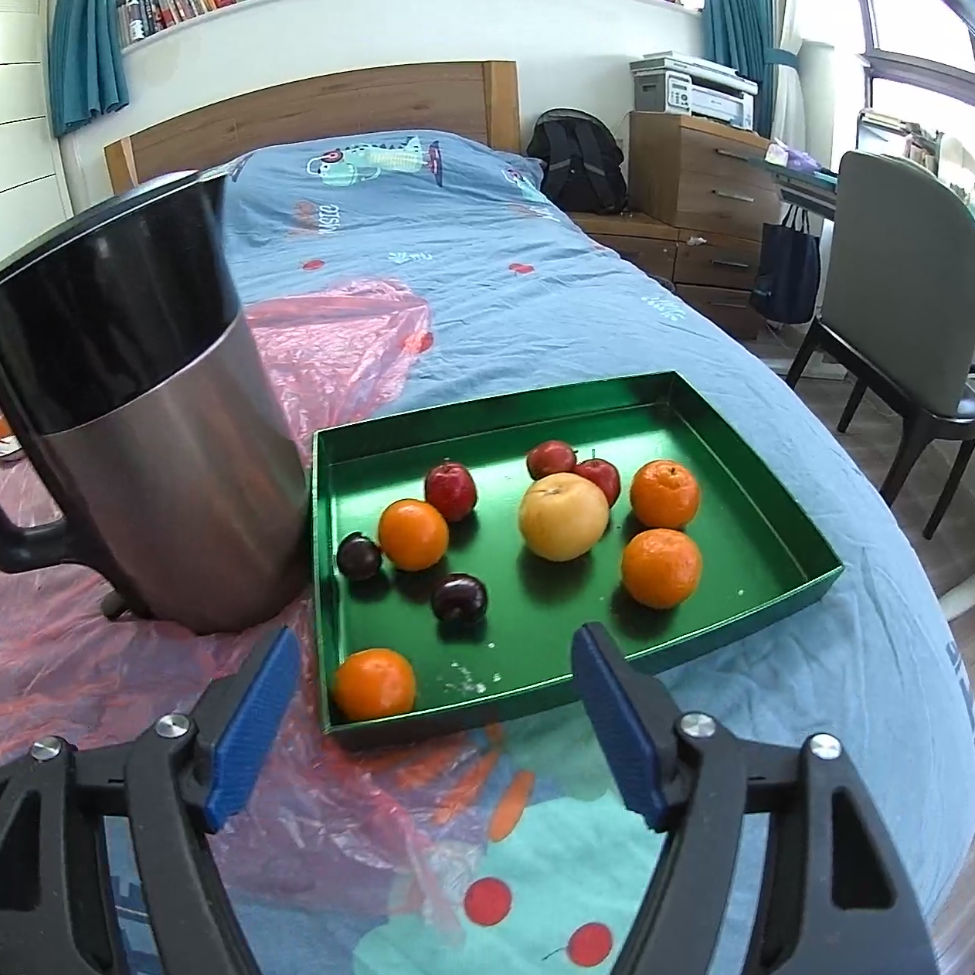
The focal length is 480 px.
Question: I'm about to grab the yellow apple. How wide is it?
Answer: 0.048 m

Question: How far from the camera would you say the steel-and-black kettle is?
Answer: 0.144 m

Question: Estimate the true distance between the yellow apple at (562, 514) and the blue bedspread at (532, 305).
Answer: 0.387 m

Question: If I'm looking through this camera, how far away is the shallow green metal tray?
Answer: 0.246 m

